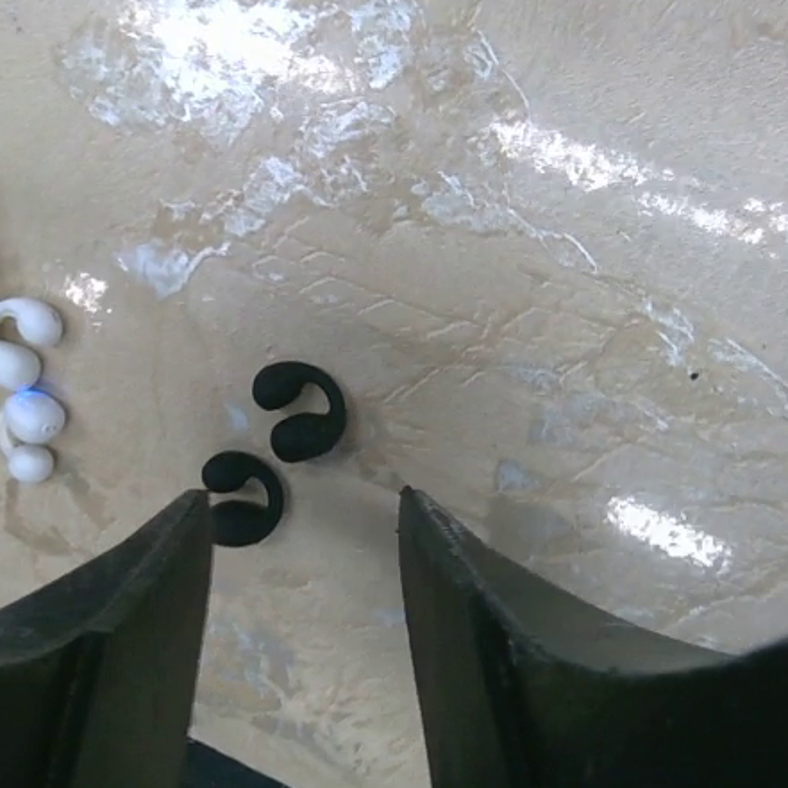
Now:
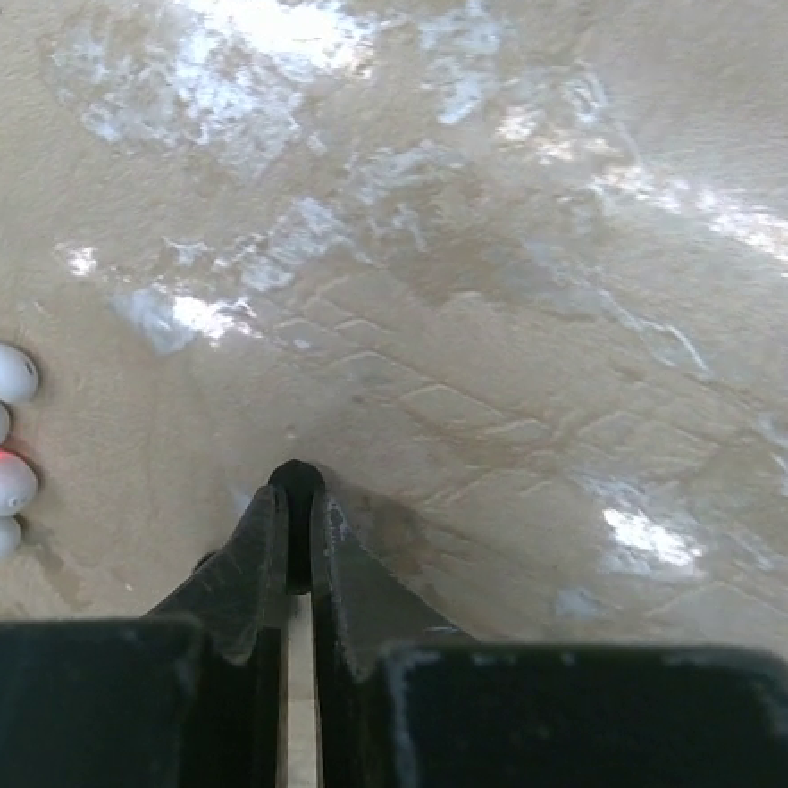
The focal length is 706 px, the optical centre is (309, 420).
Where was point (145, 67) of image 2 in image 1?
[138, 63]
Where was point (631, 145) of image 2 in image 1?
[519, 92]
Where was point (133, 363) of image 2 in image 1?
[139, 307]
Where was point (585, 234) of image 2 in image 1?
[491, 166]
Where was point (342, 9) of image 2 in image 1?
[288, 5]
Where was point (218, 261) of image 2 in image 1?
[204, 215]
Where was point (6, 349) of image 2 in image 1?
[35, 302]
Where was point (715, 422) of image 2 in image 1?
[609, 309]
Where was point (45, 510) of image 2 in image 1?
[73, 440]
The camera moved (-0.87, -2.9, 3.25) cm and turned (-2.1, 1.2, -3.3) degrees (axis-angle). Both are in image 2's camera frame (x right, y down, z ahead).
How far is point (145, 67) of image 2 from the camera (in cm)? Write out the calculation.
In image 1: (138, 63)
Lens distortion: small
Corrected for the turn = (138, 63) rotated by (2.1, -1.2, 3.3) degrees = (141, 18)
Parallax in y = 18 − 67 = -49 px
Pixels from centre = 18 − 420 = -402 px
Depth = (focal length × move down − pixels from centre × move ahead) ÷ parallax = (706 × (-2.9) − (-402) × 3.25) ÷ (-49) = (-2047.4 − (-1306.5)) ÷ (-49) = -740.9 ÷ (-49) = 15.1 cm
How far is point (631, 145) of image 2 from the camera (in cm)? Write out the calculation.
In image 1: (519, 92)
Lens distortion: small
Corrected for the turn = (519, 92) rotated by (2.1, -1.2, 3.3) degrees = (526, 75)
Parallax in x = 526 − 631 = -105 px
Pixels from centre = 526 − 309 = 217 px
Depth = (focal length × move right − pixels from centre × move ahead) ÷ parallax = (706 × (-0.87) − 217 × 3.25) ÷ (-105) = (-614.22 − 705.25) ÷ (-105) = -1319.47 ÷ (-105) = 12.6 cm
